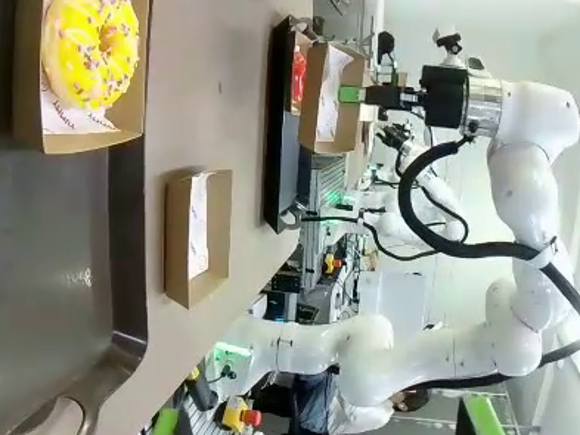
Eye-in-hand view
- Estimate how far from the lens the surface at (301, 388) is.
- Approximately 3.66 metres.
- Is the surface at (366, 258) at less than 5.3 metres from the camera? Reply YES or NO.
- YES.
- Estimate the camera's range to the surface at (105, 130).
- Approximately 0.39 metres.
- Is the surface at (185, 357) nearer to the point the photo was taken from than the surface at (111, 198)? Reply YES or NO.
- NO.
